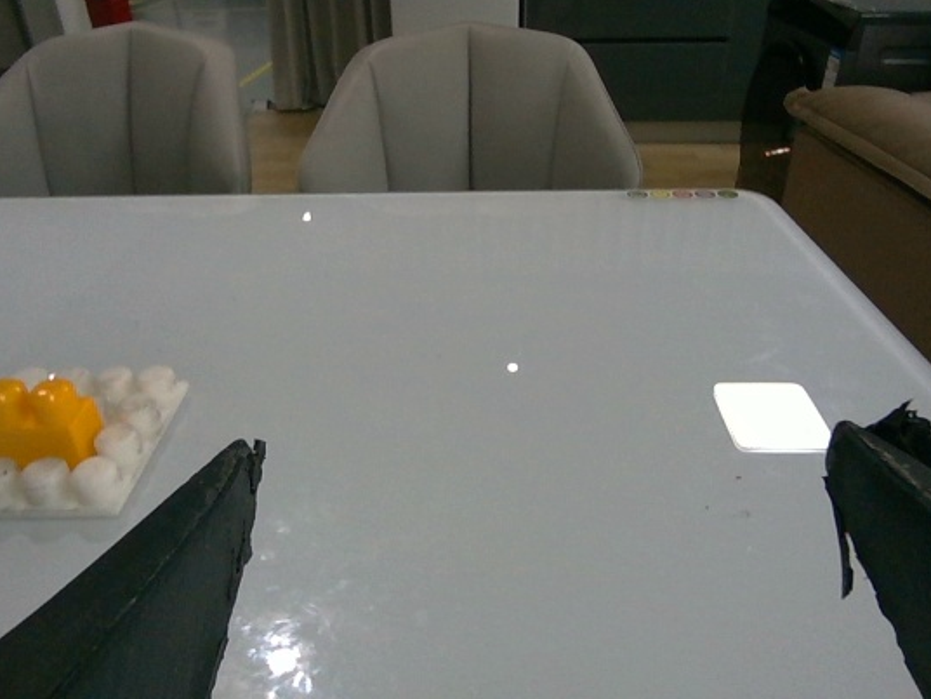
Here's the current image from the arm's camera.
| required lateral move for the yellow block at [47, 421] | left |
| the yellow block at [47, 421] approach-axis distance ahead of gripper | 25 cm |
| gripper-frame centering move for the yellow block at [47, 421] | 26 cm to the left; 22 cm down |
